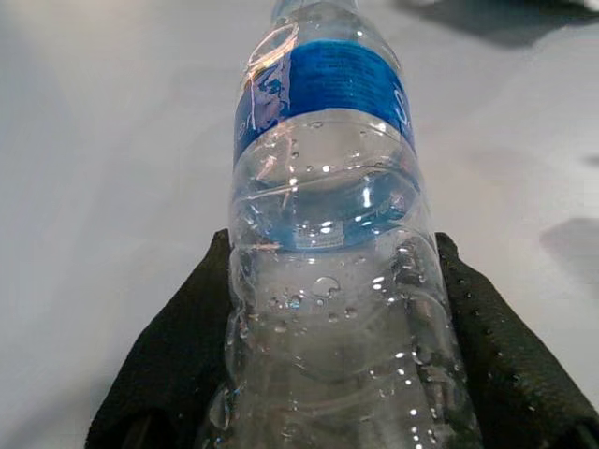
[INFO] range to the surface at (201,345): 64 mm
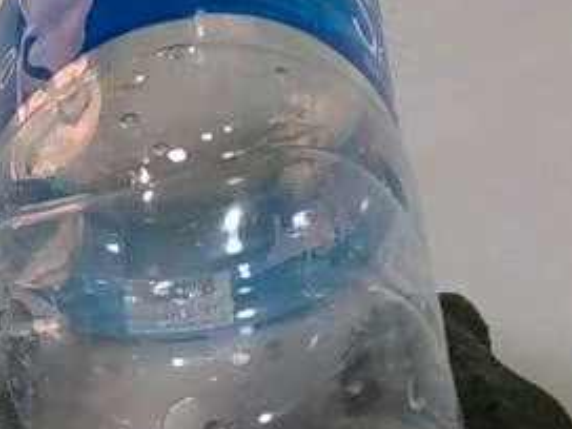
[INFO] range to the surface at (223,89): 88 mm
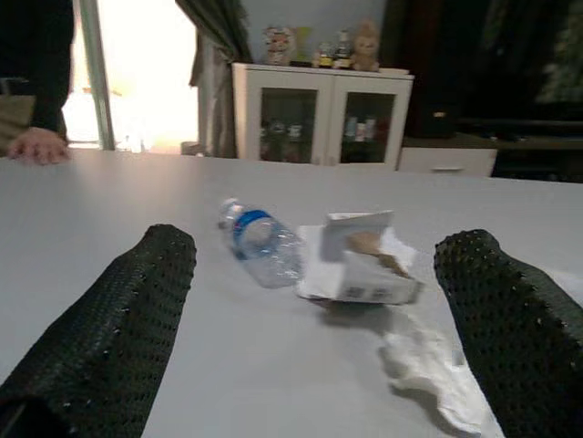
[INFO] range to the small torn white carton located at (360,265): 281 mm
